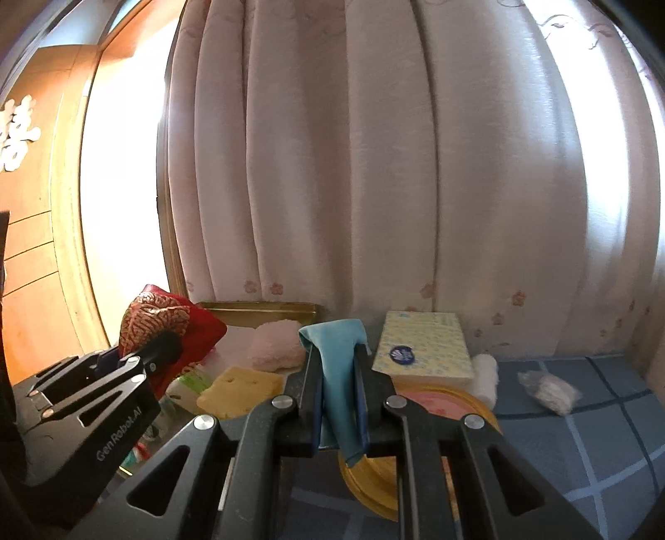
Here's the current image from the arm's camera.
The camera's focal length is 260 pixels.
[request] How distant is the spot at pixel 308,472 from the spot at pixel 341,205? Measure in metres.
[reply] Straight line: 0.264 metres.
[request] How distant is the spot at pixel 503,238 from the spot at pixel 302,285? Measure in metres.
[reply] Straight line: 0.249 metres.
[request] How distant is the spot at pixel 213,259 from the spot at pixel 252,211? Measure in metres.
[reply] Straight line: 0.098 metres.
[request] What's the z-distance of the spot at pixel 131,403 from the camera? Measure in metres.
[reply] It's about 0.064 metres away.
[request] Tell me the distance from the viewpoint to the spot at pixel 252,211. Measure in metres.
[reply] Close to 0.278 metres.
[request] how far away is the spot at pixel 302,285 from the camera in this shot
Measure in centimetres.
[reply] Close to 32.5 centimetres.
